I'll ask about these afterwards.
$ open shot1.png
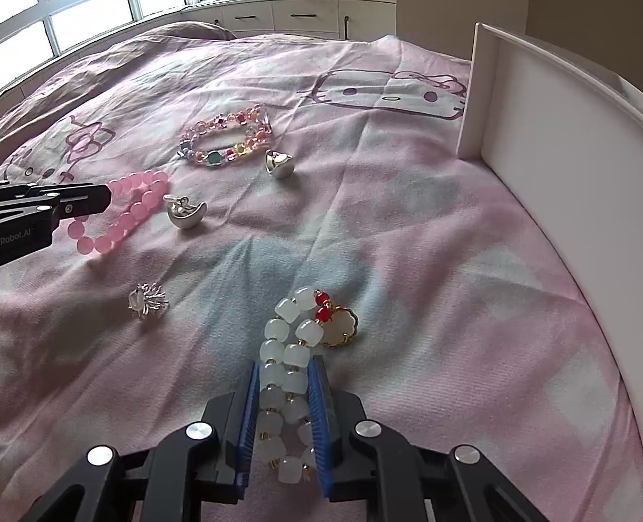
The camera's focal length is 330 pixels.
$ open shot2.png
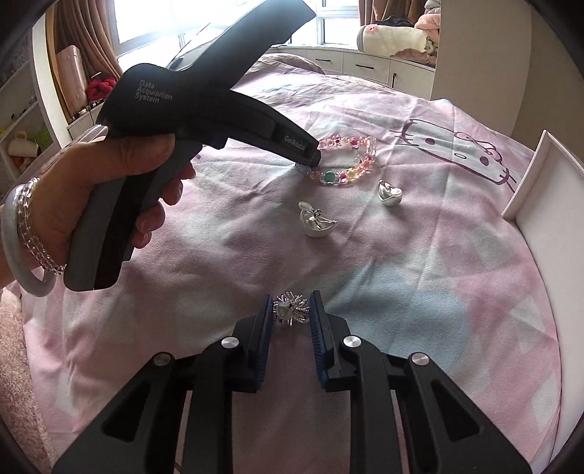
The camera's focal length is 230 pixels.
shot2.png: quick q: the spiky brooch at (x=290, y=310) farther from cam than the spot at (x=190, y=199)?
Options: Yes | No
No

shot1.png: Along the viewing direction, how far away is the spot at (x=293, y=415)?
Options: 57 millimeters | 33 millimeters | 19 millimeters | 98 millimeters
98 millimeters

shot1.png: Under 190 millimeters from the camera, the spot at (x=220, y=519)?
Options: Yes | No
Yes

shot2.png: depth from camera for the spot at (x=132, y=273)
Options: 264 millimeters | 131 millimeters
131 millimeters

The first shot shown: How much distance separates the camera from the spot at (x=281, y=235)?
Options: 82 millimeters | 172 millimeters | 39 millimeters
172 millimeters

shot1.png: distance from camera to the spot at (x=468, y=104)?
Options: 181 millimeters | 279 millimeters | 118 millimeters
181 millimeters

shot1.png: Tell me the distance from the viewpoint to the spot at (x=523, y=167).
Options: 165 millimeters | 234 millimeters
165 millimeters

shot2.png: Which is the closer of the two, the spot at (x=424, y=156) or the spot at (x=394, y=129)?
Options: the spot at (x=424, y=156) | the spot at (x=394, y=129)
the spot at (x=424, y=156)

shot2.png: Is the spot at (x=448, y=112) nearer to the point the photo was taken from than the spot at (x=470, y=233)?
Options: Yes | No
No

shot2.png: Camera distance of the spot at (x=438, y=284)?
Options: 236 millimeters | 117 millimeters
117 millimeters

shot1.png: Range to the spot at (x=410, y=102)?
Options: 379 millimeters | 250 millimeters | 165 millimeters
250 millimeters

